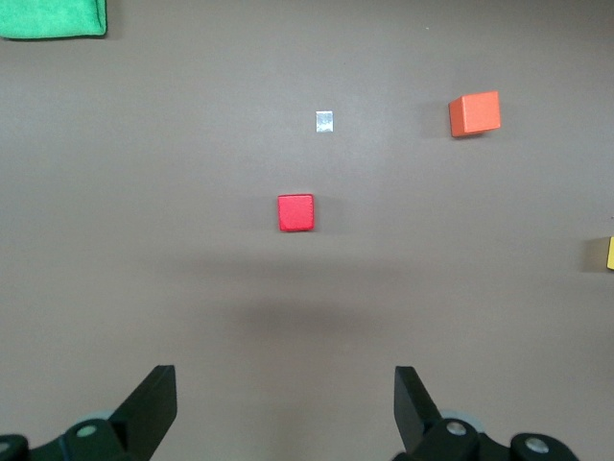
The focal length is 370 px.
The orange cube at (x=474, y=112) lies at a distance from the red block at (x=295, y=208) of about 27.5 centimetres.
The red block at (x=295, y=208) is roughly 4.9 centimetres across.
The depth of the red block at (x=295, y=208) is 51.8 centimetres.
